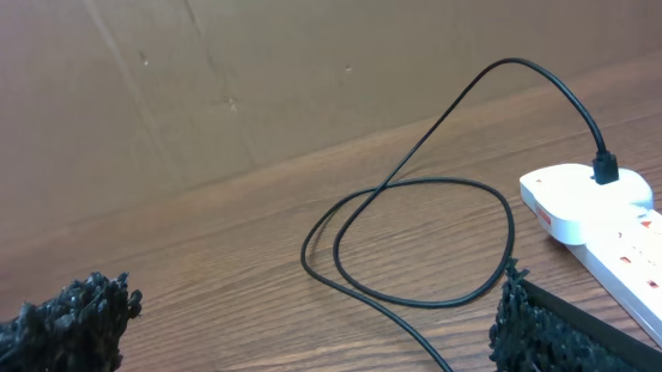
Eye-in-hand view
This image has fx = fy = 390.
In the direction the gripper is pointing, how far off is the plug at (603,163) (centimetres)? 18.8cm
How much do the fingers need to go left or right to get in line with the plug at (603,163) (centimetres)? 21.4cm right
